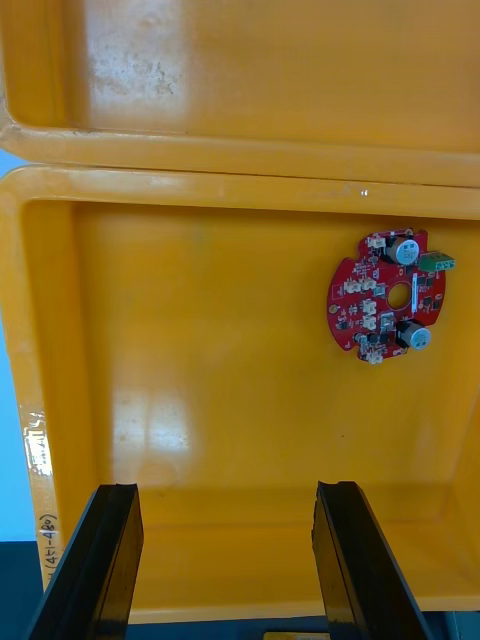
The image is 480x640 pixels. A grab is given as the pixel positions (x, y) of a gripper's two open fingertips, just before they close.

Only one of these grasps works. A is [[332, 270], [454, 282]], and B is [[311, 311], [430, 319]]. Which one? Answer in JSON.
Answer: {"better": "B", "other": "slips"}

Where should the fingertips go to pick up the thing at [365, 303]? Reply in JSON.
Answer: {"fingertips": [[311, 304], [430, 324]]}

